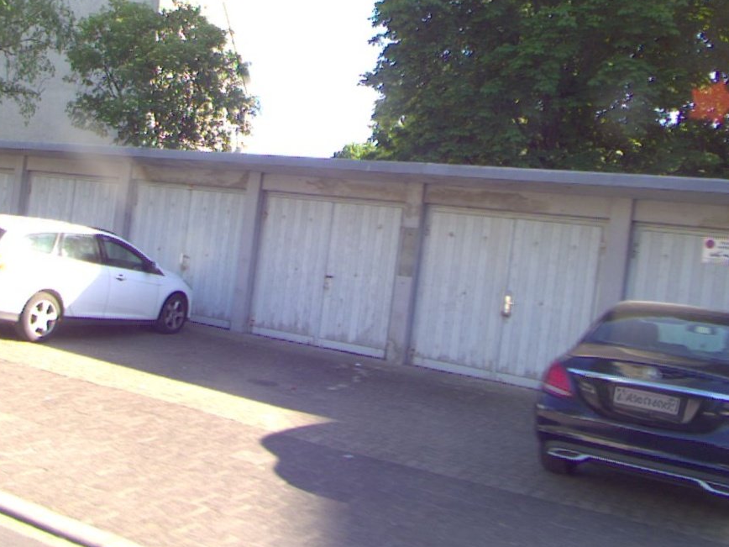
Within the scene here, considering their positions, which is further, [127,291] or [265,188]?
[265,188]

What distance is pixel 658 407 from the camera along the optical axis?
582 centimetres

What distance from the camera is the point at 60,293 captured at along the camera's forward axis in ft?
33.7

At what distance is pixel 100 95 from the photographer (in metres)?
25.3

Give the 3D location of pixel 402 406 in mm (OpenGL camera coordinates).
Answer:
(415, -1460, -9580)

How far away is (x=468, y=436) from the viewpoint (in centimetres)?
833

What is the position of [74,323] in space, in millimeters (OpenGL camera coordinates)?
(-3806, -629, -10557)

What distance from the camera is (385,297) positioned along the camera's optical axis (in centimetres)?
1243

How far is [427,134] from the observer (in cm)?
2079

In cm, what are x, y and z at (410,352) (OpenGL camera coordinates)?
(64, -110, -1218)

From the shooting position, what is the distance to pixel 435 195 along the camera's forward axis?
12.0 meters

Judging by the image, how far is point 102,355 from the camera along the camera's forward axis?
1000 centimetres

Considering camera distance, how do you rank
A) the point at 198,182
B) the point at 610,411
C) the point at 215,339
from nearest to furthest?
the point at 610,411 → the point at 215,339 → the point at 198,182

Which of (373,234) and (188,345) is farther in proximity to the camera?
(373,234)

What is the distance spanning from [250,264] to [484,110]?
29.1 feet

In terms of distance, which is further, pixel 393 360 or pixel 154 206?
pixel 154 206

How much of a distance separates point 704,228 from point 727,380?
527 cm

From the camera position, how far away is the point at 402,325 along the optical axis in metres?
12.1

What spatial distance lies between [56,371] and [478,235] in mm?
6068

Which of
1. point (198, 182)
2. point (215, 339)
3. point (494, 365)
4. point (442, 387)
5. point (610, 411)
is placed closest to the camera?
point (610, 411)

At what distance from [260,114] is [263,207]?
10640 mm

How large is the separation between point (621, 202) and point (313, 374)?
4.46m

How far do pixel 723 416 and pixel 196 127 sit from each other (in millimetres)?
20704
